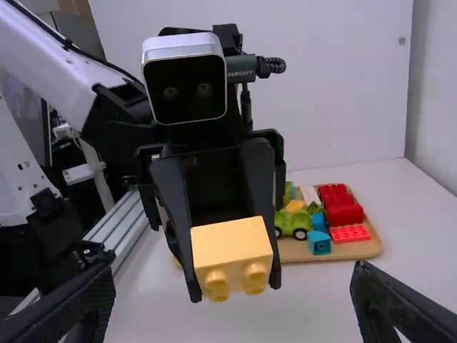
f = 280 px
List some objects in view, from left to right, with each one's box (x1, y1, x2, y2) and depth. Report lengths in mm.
1. yellow toy block: [191, 216, 273, 302], 109 mm
2. wooden tray: [278, 187, 383, 264], 507 mm
3. green toy block: [290, 209, 312, 231], 547 mm
4. green toy block: [306, 202, 319, 215], 580 mm
5. blue toy block: [308, 231, 331, 255], 476 mm
6. blue toy block: [311, 212, 328, 234], 520 mm
7. red toy block: [318, 184, 363, 227], 546 mm
8. red toy block: [330, 225, 371, 244], 502 mm

